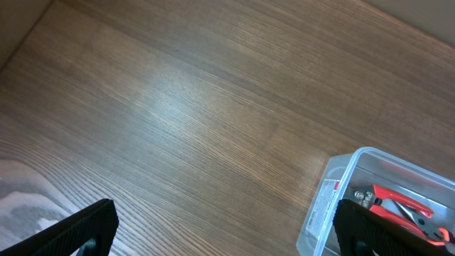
[request] What's the along-axis gap between the gripper tips and the container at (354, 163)?
[reply] 16.6 cm
[request] Find the left/right offset of the container relative to the tips of the gripper.
[reply] Right 15.8 cm
